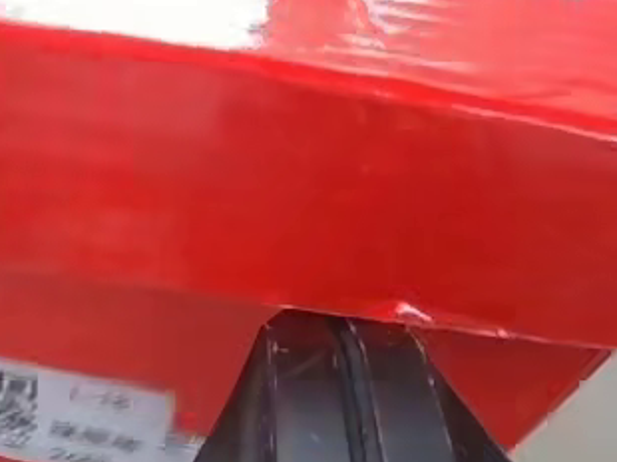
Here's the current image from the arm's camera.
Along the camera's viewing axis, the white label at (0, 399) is 0.111 m out.
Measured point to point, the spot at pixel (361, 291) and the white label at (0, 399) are 0.062 m apart.
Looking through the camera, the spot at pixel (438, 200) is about 0.075 m away.
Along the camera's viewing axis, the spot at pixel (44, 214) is 0.075 m out.
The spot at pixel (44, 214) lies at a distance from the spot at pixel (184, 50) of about 0.021 m.
